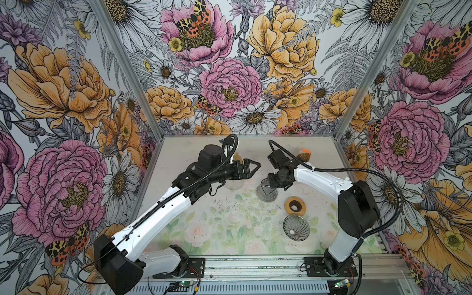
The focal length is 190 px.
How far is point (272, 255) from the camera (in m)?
0.796
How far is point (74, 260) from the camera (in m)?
0.635
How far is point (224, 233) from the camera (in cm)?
84.1
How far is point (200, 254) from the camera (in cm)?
79.0
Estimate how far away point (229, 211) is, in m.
0.913
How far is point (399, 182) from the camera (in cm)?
79.8
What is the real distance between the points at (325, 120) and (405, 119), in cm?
46.1
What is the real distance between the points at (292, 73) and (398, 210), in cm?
76.6
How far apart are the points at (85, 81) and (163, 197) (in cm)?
56.4
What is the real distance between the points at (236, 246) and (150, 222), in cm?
48.1
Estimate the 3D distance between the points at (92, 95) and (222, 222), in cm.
74.6
